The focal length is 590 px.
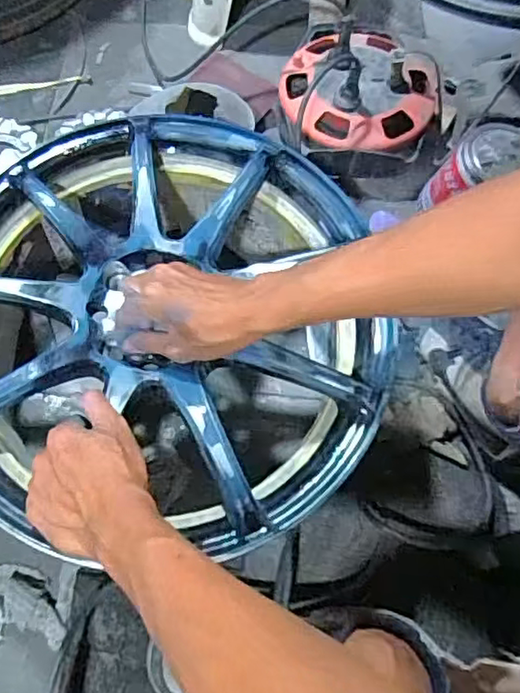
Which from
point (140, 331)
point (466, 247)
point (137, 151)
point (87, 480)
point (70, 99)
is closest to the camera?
point (466, 247)

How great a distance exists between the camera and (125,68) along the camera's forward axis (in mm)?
848

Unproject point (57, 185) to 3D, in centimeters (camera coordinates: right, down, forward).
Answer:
(-22.3, -17.8, 60.6)

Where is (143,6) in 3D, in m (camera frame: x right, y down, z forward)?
(-0.188, -0.563, 0.883)

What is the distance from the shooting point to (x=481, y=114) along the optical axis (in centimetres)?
77.1

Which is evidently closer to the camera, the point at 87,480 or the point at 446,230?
the point at 446,230

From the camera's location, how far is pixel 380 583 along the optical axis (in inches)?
26.59

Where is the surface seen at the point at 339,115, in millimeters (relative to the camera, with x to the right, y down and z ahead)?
(101, -305, 757)

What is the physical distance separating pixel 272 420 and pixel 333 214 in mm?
257

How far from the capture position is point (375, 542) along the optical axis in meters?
0.692

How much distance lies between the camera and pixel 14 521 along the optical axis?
1.557ft

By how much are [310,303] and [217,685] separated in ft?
0.811

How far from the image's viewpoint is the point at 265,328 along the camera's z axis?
0.468m

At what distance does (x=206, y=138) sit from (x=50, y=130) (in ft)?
1.085

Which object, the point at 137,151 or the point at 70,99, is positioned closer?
the point at 137,151

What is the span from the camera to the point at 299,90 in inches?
32.77

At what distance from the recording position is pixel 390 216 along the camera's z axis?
813mm

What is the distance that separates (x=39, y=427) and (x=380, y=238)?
45.9 cm

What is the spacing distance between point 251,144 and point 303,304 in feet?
0.805

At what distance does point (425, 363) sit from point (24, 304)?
45.5 centimetres

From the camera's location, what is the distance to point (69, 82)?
0.833 meters

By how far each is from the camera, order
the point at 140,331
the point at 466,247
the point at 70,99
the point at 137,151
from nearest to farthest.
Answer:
the point at 466,247 → the point at 140,331 → the point at 137,151 → the point at 70,99
